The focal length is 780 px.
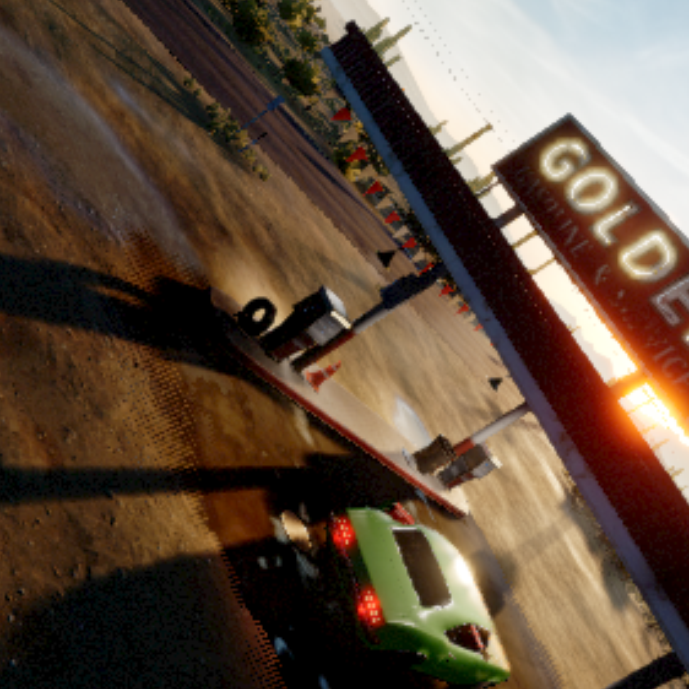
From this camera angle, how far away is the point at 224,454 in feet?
36.8

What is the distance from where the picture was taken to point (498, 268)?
9346 millimetres

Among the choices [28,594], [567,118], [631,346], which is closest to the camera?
[28,594]

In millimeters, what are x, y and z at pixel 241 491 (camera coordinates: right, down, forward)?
(-1377, 1936, 10970)

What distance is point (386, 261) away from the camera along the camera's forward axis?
15.3 metres

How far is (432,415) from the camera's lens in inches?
982

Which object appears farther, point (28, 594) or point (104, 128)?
point (104, 128)

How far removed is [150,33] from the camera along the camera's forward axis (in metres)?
20.2

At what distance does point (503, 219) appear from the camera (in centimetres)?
1229

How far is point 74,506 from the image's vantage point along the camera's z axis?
7.79m

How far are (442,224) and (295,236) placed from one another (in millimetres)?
12095

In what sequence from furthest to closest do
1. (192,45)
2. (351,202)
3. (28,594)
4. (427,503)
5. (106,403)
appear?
(351,202) → (192,45) → (427,503) → (106,403) → (28,594)

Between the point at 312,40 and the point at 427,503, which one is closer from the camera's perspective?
the point at 427,503

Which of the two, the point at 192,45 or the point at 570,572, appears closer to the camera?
the point at 192,45

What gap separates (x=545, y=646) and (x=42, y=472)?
57.2 feet

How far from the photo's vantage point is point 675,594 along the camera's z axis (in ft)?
23.0

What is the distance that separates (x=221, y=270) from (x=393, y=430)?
6.46 m

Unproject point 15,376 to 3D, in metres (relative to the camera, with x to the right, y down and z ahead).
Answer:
(-3.28, 0.28, 8.07)

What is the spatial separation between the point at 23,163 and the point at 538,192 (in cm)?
754

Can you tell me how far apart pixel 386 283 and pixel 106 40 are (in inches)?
624

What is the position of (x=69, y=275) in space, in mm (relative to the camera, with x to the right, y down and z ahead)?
(-3473, -915, 10068)

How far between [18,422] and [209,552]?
9.28 ft

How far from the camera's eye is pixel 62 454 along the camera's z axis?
316 inches
